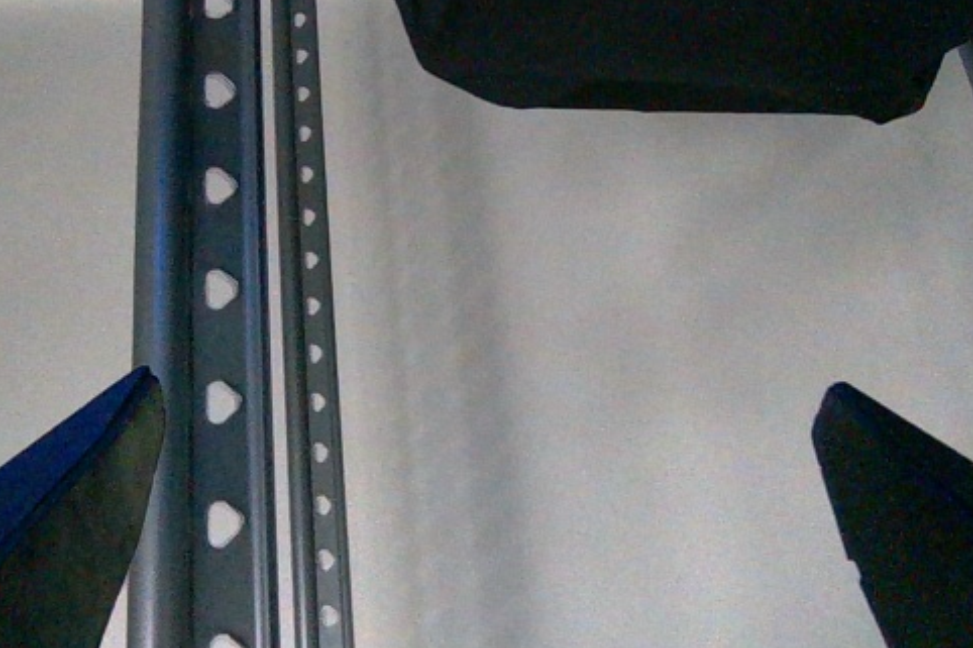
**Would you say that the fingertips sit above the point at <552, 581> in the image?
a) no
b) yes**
b) yes

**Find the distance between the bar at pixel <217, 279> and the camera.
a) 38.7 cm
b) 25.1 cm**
a) 38.7 cm

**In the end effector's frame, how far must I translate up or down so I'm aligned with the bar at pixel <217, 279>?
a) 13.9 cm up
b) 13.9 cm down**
b) 13.9 cm down

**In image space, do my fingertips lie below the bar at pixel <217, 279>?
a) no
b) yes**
b) yes

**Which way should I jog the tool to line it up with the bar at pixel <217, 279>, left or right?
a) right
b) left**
b) left

